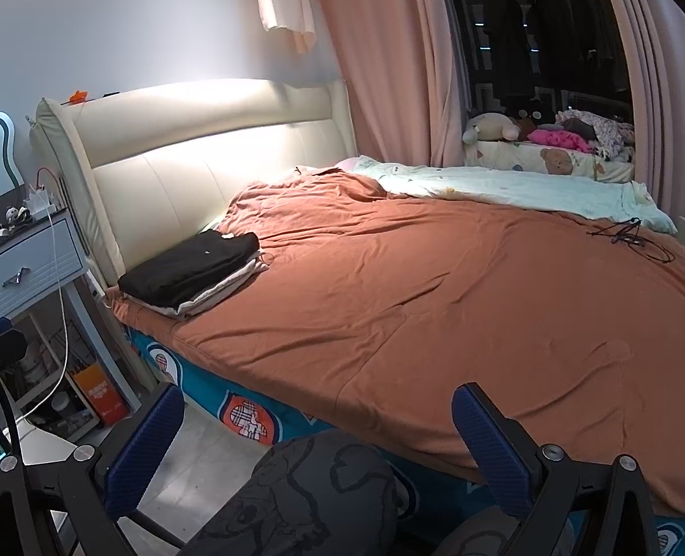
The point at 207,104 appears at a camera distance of 42.3 inches.
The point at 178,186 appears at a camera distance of 38.8 inches.
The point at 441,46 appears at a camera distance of 51.6 inches.
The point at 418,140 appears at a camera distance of 64.9 inches.
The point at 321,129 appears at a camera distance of 66.8 inches.
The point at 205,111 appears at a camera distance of 42.1 inches.
